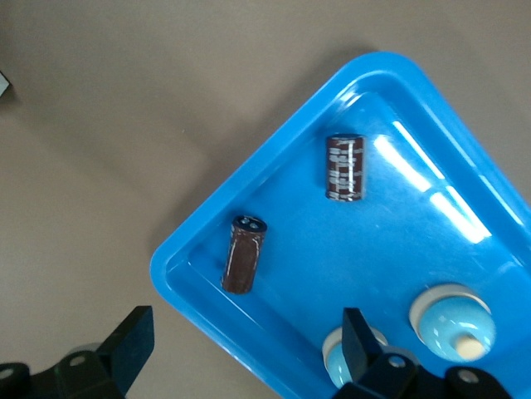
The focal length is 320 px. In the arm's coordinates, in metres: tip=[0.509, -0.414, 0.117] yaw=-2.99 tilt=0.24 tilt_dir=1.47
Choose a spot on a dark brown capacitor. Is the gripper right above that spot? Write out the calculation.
Dark brown capacitor: pixel (247, 232)
Where the gripper would land: (262, 244)
Gap right in the image: about -0.010 m
Gap up in the image: about 0.012 m
Image right, in the arm's axes = (cos(yaw), sin(yaw)) = (cos(-2.99), sin(-2.99)) = (-0.989, -0.151)
Image up, in the arm's axes = (-sin(yaw), cos(yaw)) = (0.151, -0.989)
Move = gap right * image right + gap up * image up = -0.010 * (-0.989, -0.151) + 0.012 * (0.151, -0.989) = (0.012, -0.010) m
New position = tip + move = (0.509, -0.414) + (0.012, -0.010) = (0.521, -0.424) m
Length of the move = sqrt(0.012^2 + (-0.010)^2) = 0.016 m
Lined up (within 0.02 m)? 0.016 < 0.02, so yes
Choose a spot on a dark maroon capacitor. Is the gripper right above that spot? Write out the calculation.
Dark maroon capacitor: pixel (343, 147)
Where the gripper would land: (262, 244)
Gap right in the image: about 0.060 m
Gap up in the image: about 0.076 m
Image right, in the arm's axes = (cos(yaw), sin(yaw)) = (cos(-2.99), sin(-2.99)) = (-0.989, -0.151)
Image up, in the arm's axes = (-sin(yaw), cos(yaw)) = (0.151, -0.989)
Move = gap right * image right + gap up * image up = 0.060 * (-0.989, -0.151) + 0.076 * (0.151, -0.989) = (-0.048, -0.084) m
New position = tip + move = (0.509, -0.414) + (-0.048, -0.084) = (0.461, -0.498) m
Length of the move = sqrt((-0.048)^2 + (-0.084)^2) = 0.097 m
Lined up (within 0.02 m)? 0.097 >= 0.02, so no
